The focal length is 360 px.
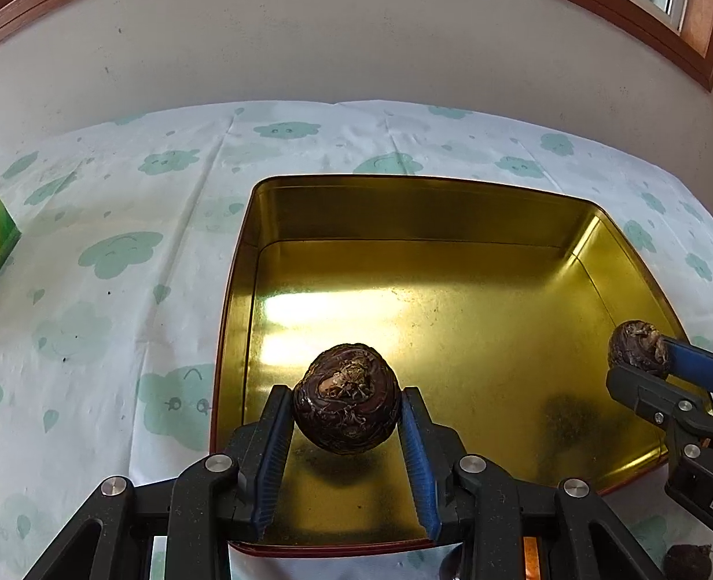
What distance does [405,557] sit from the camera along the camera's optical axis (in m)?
0.113

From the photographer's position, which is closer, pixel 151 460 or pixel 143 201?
pixel 151 460

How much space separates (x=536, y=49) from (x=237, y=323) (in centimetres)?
61.3

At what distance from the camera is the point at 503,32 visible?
418 mm

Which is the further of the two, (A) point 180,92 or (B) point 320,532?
(A) point 180,92

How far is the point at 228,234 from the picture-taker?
0.226 metres

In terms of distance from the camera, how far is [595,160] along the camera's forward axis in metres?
0.392

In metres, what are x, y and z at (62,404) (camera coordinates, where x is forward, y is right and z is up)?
(0.134, -0.156, -0.060)

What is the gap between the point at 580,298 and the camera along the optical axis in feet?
0.708

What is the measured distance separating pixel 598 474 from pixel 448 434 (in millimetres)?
127

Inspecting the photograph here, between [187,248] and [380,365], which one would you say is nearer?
[380,365]

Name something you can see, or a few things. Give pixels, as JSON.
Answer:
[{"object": "gold tin", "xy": [238, 281]}, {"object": "brown water chestnut", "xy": [346, 407]}]

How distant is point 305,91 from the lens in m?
0.490

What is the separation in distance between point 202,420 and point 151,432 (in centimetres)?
2.7

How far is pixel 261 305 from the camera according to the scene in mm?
189

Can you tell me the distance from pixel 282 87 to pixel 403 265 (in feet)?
1.391

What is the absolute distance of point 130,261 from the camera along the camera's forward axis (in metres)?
0.204

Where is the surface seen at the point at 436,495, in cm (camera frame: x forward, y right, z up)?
(6.9, 1.8, -4.6)
